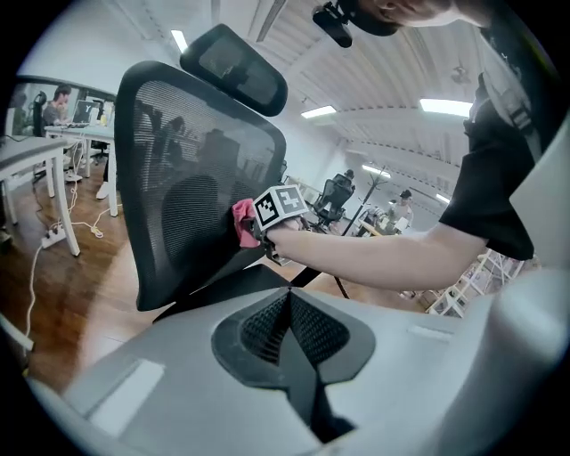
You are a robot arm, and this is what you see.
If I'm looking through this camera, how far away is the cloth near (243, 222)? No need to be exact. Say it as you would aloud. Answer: Three hundred fifty-two millimetres.
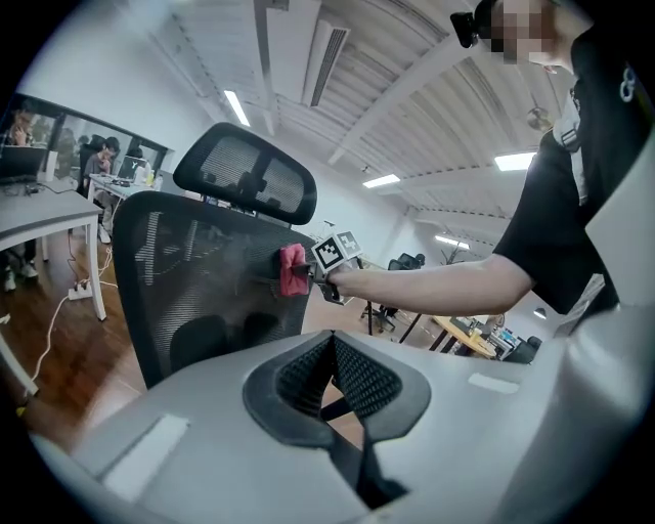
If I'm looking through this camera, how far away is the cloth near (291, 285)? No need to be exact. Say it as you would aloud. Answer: Three hundred eighty-nine millimetres.
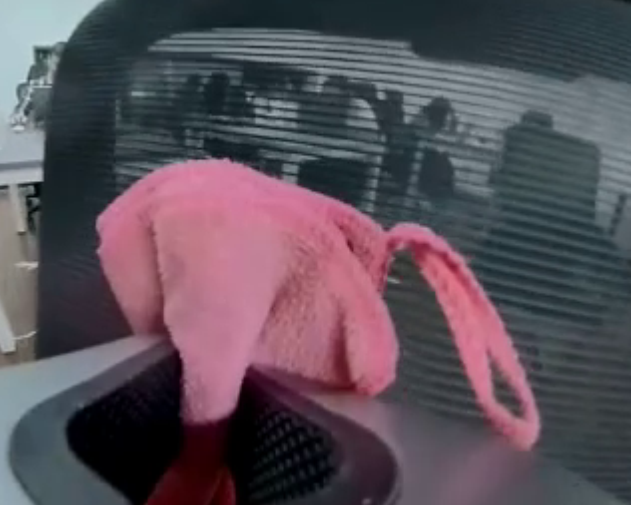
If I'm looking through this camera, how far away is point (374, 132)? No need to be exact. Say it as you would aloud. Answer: One hundred thirty-three millimetres.
